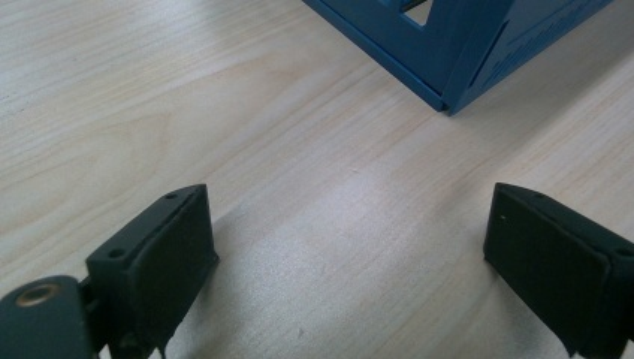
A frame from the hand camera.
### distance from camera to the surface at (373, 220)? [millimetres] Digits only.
105

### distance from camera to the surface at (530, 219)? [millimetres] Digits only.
70

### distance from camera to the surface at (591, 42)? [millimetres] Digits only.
144

